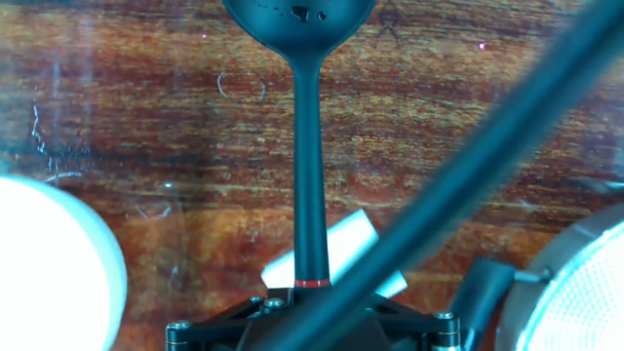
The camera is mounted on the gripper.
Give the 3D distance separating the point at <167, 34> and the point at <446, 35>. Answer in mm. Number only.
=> 234
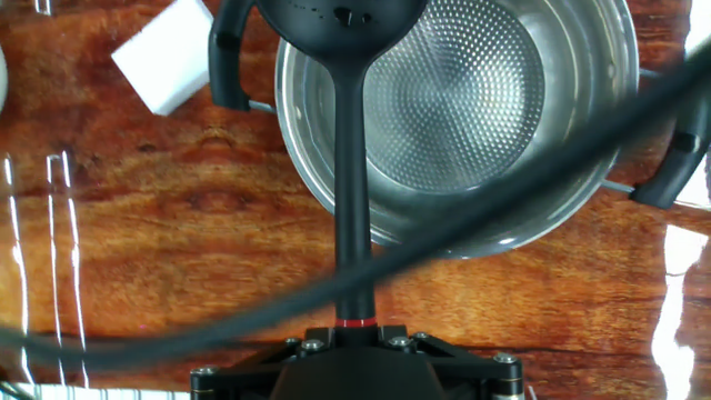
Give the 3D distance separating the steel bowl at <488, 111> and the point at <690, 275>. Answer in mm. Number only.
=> 259
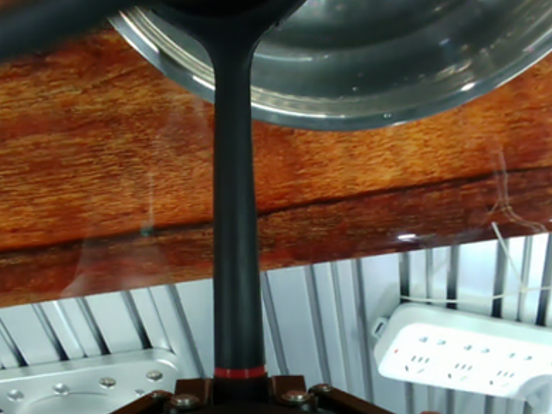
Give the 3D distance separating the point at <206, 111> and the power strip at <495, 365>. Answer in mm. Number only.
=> 359
